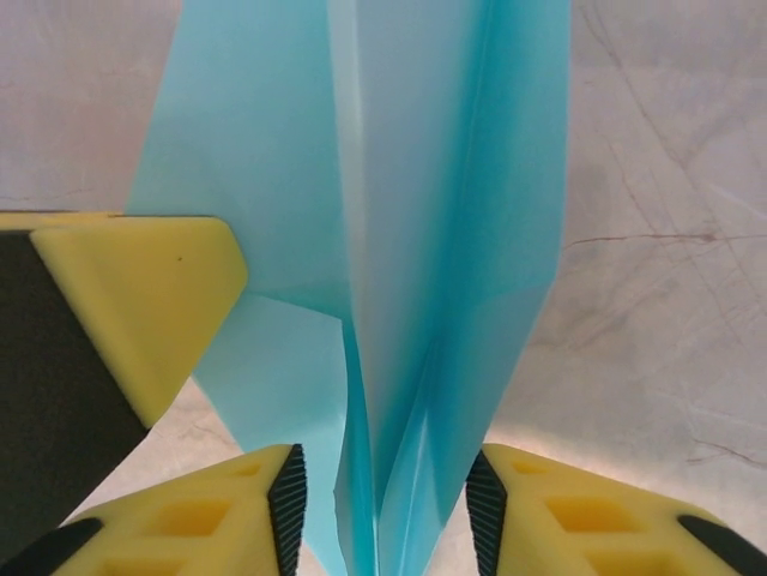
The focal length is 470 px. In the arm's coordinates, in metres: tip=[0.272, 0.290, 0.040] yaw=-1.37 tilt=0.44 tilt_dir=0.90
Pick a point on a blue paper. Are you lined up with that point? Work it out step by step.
Blue paper: at (374, 143)
Spot straight below the gripper: (414, 420)
Error right in the image ≈ -0.008 m
Error up in the image ≈ 0.066 m
Image right, in the arm's axes = (cos(yaw), sin(yaw)) = (cos(-1.37), sin(-1.37)) = (0.199, -0.980)
Image up, in the arm's axes = (-sin(yaw), cos(yaw)) = (0.980, 0.199)
Move = error right × image right + error up × image up = -0.008 × (0.199, -0.980) + 0.066 × (0.980, 0.199) = (0.063, 0.021) m
Target = tip + move = (0.272, 0.290) + (0.063, 0.021) = (0.335, 0.311) m
Distance to move = √(0.063² + 0.021²) = 0.066 m
Lined up (within 0.02 m)? 0.066 ≥ 0.02, so no
